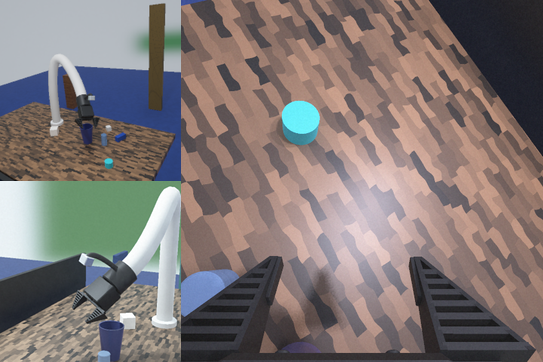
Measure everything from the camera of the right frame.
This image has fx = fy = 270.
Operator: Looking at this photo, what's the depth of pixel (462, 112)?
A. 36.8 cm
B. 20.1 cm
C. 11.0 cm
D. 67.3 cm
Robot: A. 36.8 cm
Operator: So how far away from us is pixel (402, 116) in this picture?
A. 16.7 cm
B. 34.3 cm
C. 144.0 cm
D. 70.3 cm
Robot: B. 34.3 cm
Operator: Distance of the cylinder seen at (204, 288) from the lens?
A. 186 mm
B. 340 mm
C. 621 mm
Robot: A. 186 mm
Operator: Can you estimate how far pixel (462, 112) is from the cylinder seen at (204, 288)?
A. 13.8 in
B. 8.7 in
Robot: A. 13.8 in
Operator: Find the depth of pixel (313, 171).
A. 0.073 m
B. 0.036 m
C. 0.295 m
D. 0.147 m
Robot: C. 0.295 m
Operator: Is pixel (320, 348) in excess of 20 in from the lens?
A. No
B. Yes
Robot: A. No
